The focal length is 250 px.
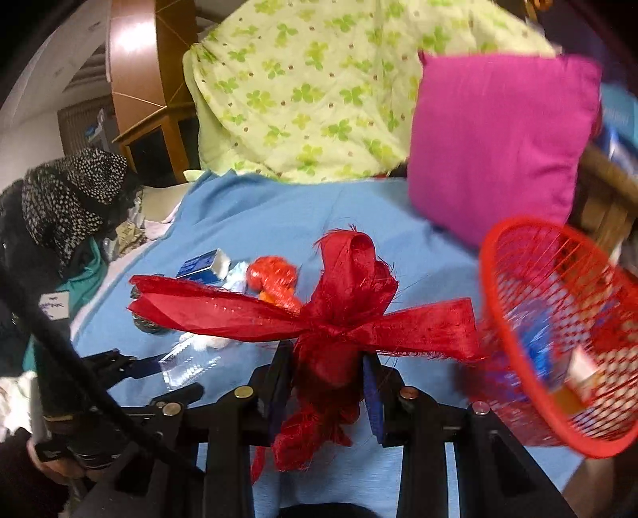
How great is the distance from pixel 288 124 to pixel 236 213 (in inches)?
19.54

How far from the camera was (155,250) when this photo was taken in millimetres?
555

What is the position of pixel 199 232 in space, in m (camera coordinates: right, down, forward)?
(-0.318, -0.123, 0.565)

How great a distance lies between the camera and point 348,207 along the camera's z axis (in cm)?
54.8

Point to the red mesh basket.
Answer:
[558,331]

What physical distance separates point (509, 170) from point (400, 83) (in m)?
0.602

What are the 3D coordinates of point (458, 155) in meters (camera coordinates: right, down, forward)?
(0.208, -0.192, 0.297)

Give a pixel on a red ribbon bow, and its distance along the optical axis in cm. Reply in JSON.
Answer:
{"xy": [343, 315], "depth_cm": 10.6}

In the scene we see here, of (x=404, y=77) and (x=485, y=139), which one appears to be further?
(x=404, y=77)

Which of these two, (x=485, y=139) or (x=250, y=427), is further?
(x=485, y=139)

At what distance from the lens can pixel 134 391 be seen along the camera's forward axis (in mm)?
243

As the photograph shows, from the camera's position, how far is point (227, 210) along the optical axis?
0.642 meters

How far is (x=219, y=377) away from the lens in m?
0.215

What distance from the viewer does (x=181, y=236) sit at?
0.586m

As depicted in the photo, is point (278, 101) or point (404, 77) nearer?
point (404, 77)

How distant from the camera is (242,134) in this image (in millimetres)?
800

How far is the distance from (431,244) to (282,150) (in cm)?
69.4

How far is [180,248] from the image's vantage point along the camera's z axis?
52.2cm

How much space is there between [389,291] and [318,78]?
103.8 centimetres
